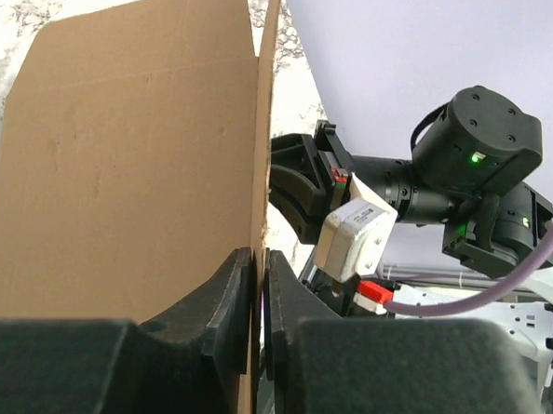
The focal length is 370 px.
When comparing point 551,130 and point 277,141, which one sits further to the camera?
point 551,130

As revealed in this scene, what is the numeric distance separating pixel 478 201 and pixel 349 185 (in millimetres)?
120

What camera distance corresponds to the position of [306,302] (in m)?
0.089

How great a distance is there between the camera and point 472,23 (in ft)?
1.761

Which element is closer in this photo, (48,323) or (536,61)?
(48,323)

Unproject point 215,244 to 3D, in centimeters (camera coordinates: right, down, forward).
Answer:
(-2.8, 1.7, 16.9)

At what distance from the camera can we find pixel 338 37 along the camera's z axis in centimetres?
62.2

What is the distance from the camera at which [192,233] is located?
17.4 centimetres

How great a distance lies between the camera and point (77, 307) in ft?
0.633

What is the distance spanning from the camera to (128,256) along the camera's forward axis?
18.6 cm

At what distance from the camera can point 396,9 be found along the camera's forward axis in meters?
0.562

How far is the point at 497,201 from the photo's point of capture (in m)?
0.296

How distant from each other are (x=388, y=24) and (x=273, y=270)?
1.923 ft

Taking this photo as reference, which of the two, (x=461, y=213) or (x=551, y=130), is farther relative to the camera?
(x=551, y=130)

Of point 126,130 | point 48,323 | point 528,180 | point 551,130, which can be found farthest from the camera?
point 528,180

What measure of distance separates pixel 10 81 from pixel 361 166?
276 mm

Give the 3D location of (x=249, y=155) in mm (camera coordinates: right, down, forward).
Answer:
(-12, -24, 169)

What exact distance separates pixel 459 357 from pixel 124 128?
0.203 m

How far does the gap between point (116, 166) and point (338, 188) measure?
0.144 metres

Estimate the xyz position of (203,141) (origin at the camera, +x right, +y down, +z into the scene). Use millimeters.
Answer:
(-36, -32, 181)

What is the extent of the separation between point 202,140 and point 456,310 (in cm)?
17.2

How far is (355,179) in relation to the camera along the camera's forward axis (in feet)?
0.852

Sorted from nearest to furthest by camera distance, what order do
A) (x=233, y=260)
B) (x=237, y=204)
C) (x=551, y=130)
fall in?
(x=233, y=260), (x=237, y=204), (x=551, y=130)
